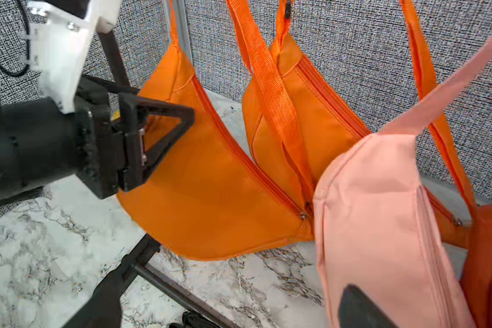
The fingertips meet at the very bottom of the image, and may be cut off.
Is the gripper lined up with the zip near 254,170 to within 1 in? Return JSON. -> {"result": false}
